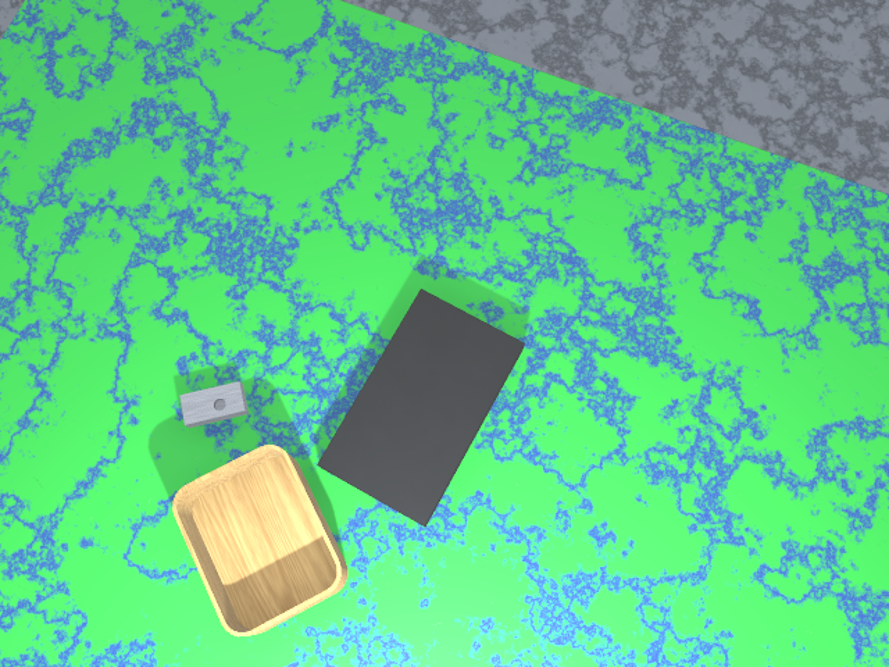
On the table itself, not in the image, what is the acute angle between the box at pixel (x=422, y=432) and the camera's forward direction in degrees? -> 30
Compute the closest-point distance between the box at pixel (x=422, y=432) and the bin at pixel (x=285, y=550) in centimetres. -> 2.1
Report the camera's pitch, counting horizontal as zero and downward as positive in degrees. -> 74
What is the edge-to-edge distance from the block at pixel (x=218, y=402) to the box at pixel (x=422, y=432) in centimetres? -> 10.6
